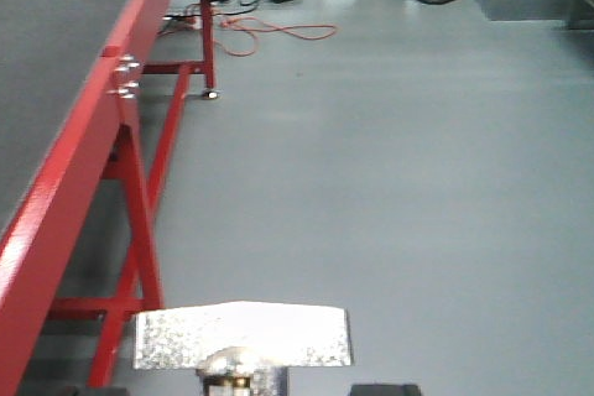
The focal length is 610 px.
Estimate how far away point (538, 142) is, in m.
2.166
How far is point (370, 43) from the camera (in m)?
2.810
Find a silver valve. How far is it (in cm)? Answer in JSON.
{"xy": [241, 345], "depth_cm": 15.6}
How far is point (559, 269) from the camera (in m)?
1.702
